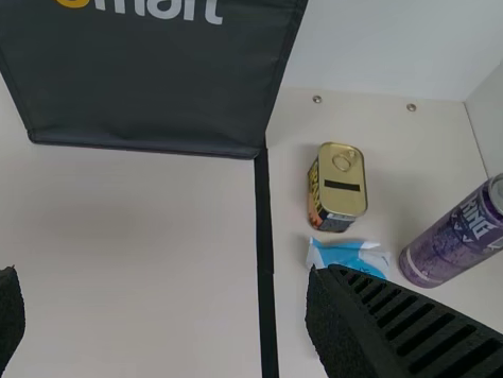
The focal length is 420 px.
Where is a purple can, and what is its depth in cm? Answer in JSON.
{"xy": [495, 217], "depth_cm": 35.3}
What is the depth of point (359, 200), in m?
0.47
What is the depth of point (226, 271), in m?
0.47
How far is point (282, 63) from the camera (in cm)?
40.7
